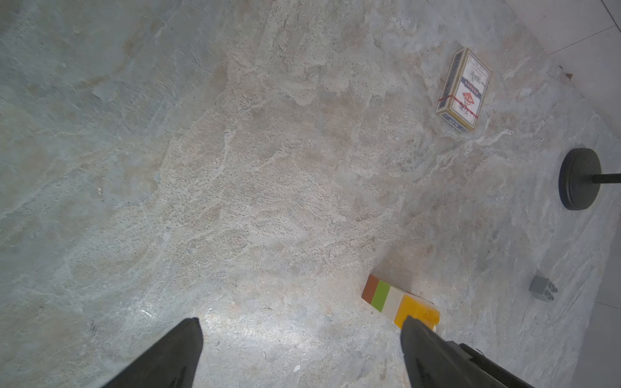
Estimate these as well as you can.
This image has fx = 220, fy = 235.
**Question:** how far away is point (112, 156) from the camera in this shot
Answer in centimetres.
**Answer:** 18.3 centimeters

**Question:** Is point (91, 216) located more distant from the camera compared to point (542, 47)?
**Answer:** no

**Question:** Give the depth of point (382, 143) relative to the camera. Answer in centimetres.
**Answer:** 27.1 centimeters

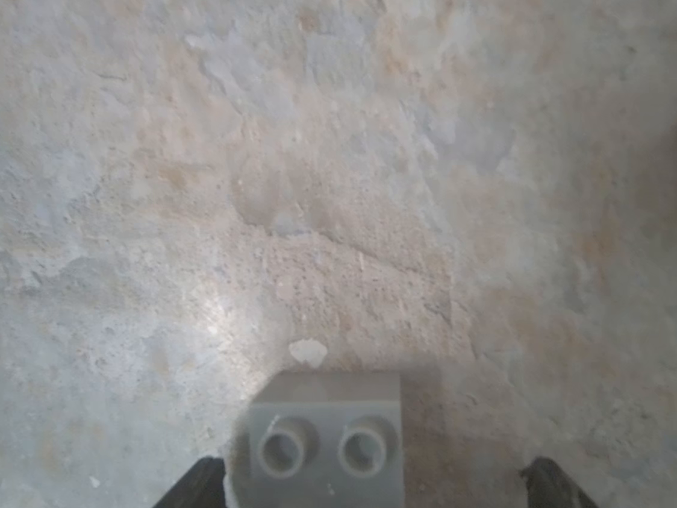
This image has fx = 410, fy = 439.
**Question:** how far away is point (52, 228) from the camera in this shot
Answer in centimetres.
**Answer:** 11.7 centimeters

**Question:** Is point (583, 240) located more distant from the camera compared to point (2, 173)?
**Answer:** no

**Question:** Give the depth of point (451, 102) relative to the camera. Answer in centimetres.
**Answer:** 9.9 centimeters

